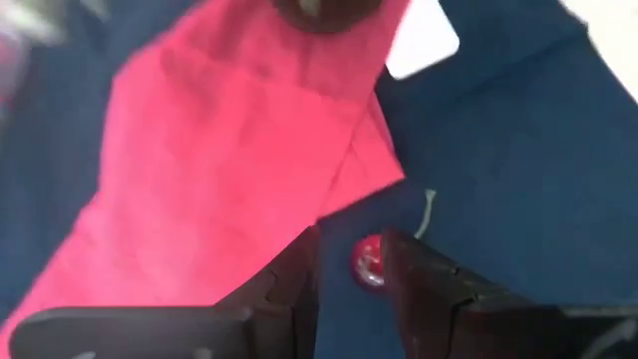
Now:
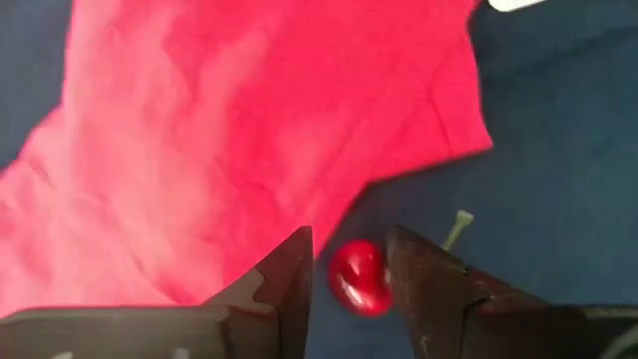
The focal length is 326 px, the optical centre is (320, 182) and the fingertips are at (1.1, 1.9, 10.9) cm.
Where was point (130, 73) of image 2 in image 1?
[145, 164]
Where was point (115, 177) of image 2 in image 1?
[139, 238]
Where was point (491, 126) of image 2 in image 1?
[401, 164]
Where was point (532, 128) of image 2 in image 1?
[432, 161]
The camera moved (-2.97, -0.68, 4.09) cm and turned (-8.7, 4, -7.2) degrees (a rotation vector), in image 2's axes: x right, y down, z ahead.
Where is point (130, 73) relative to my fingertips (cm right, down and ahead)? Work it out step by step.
Match in image 1: (145, 164)
Lens distortion: small, but the parallax is too slight for a reliable depth
Depth by eye ≈ 11.0 cm
Right of the camera = (x − centre x) × depth ÷ focal length = (130 − 320) × 11.0 ÷ 326 = -6.4 cm
Down from the camera = (y − centre y) × depth ÷ focal length = (73 − 182) × 11.0 ÷ 326 = -3.7 cm
From the fingertips = (right, down, depth) − fingertips = (-6.4, -3.7, 11.0) − (1.1, 1.9, 10.9) = (-7.5, -5.6, 0.1) cm
Between the fingers? no
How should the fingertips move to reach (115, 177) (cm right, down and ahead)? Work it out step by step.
Match in image 1: (139, 238)
Lens distortion: small
With the camera's turn undone = (139, 238) rotated by (8.7, -4, 7.2) degrees = (107, 164)
Shift in y = 164 − 177 = -13 px
Pixels from centre = 164 − 182 = -18 px
Depth = (focal length × move down − pixels from centre × move ahead) ÷ shift = (326 × (-0.68) − (-18) × 4.09) ÷ (-13) = (-221.68 − (-73.62)) ÷ (-13) = -148.06 ÷ (-13) = 11.4 cm
Right of the camera = (x − centre x) × depth ÷ focal length = (115 − 320) × 11.4 ÷ 326 = -7.2 cm
Down from the camera = (y − centre y) × depth ÷ focal length = (177 − 182) × 11.4 ÷ 326 = -0.2 cm
From the fingertips = (right, down, depth) − fingertips = (-7.2, -0.2, 11.4) − (1.1, 1.9, 10.9) = (-8.3, -2.1, 0.5) cm
Between the fingers? no
